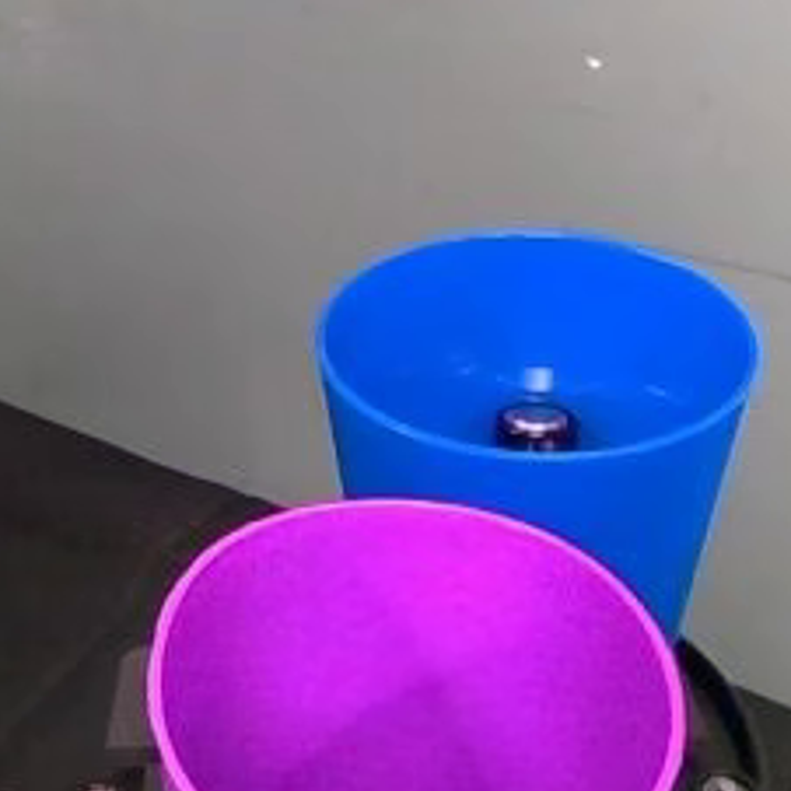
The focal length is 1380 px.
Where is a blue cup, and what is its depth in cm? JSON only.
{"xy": [460, 344], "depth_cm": 22.6}
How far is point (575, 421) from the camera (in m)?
0.23
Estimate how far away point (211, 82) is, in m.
0.76
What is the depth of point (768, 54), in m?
0.58
